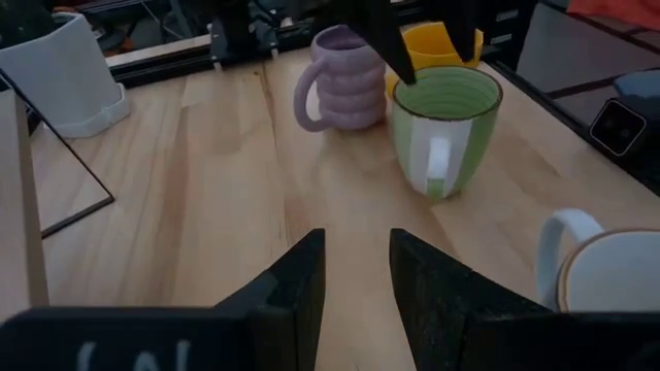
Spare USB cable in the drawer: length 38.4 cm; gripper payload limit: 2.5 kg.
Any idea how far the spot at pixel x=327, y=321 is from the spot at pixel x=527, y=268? Straight line: 17 centimetres.
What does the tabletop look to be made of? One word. Wood
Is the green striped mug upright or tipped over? The green striped mug is upright.
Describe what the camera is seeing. Black gripper fingers are over a light tabletop with several mugs on it, including purple, yellow, green-striped and white ones, and a white pot at the upper left.
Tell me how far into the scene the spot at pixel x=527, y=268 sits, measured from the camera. 27 centimetres or so.
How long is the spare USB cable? 38.4 cm
